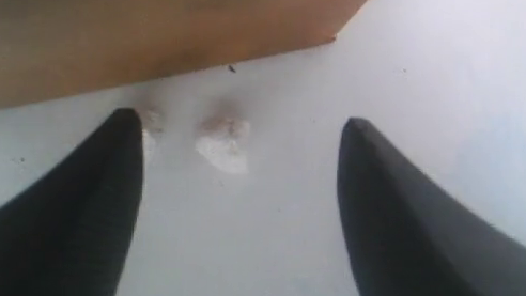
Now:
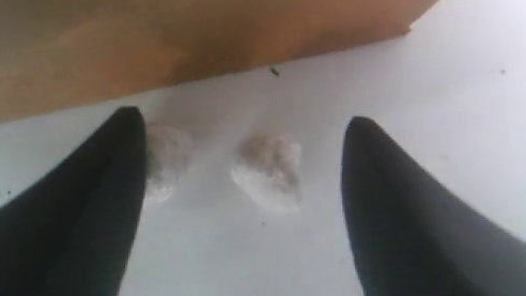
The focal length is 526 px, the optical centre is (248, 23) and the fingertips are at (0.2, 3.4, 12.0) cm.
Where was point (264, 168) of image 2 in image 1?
[221, 140]
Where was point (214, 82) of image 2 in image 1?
[184, 76]
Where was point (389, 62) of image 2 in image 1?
[320, 62]
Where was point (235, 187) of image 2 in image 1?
[199, 155]
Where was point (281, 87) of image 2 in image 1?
[236, 80]
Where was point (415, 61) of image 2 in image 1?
[339, 61]
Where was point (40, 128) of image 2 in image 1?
[48, 112]
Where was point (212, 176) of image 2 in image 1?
[181, 147]
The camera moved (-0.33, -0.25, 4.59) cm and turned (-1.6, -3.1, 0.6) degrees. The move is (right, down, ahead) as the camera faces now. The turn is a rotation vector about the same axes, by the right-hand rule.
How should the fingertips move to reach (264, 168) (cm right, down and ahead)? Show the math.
In image 1: (221, 140)
Lens distortion: small
Without the rotation = (221, 140) rotated by (1.6, 3.1, -0.6) degrees = (251, 125)
Shift in y = 125 − 168 = -43 px
Pixels from centre = 125 − 23 = 102 px
Depth = (focal length × move down − pixels from centre × move ahead) / shift = (526 × (-0.25) − 102 × 4.59) / (-43) = (-131.5 − 468.18) / (-43) = -599.68 / (-43) = 13.9 cm
Right of the camera = (x − centre x) × depth / focal length = (264 − 248) × 13.9 / 526 = 0.4 cm
Down from the camera = (y − centre y) × depth / focal length = (168 − 23) × 13.9 / 526 = 3.8 cm
Offset = (right, down, depth) − fingertips = (0.4, 3.8, 13.9) − (0.2, 3.4, 12.0) = (0.2, 0.4, 1.9) cm
Between the fingers? no
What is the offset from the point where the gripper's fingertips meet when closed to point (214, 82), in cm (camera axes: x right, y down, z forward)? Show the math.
In image 1: (184, 76)
Lens distortion: small
Without the rotation = (184, 76) rotated by (1.6, 3.1, -0.6) degrees = (213, 61)
Shift in y = 61 − 82 = -21 px
Pixels from centre = 61 − 23 = 38 px
Depth = (focal length × move down − pixels from centre × move ahead) / shift = (526 × (-0.25) − 38 × 4.59) / (-21) = (-131.5 − 174.42) / (-21) = -305.92 / (-21) = 14.6 cm
Right of the camera = (x − centre x) × depth / focal length = (214 − 248) × 14.6 / 526 = -0.9 cm
Down from the camera = (y − centre y) × depth / focal length = (82 − 23) × 14.6 / 526 = 1.6 cm
Offset = (right, down, depth) − fingertips = (-0.9, 1.6, 14.6) − (0.2, 3.4, 12.0) = (-1.1, -1.8, 2.6) cm
Between the fingers? no
